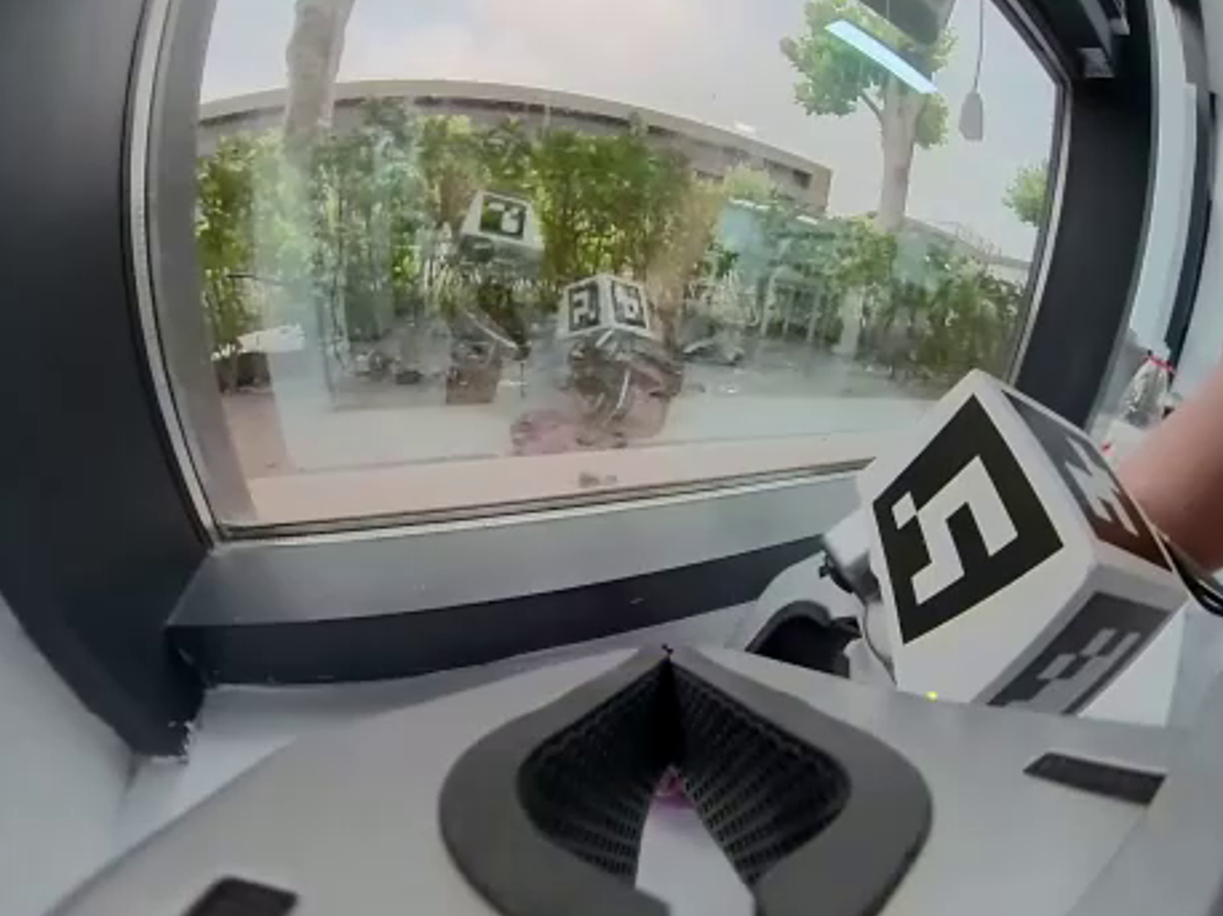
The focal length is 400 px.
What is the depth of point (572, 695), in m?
0.079
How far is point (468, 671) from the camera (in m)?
0.201
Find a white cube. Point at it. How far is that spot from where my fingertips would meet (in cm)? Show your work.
Where the fingertips would meet: pixel (688, 638), depth ≈ 11.0 cm
White cube: pixel (602, 303), depth ≈ 24.5 cm
Forward = object depth - fingertip depth = 24.5 - 11.0 = 13.5 cm
Right of the fingertips ≈ -4.6 cm
Down from the fingertips ≈ -14.9 cm
Distance = √(forward² + right² + down²) = √(13.5² + (-4.6)² + (-14.9)²) = 20.6 cm
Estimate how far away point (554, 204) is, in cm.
20.8
